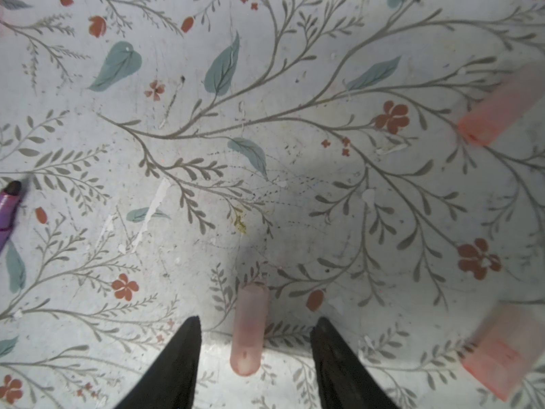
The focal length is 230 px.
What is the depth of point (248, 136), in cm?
12.0
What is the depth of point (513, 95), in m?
0.105
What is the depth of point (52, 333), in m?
0.128
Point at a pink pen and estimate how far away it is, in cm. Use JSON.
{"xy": [506, 104], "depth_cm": 10.5}
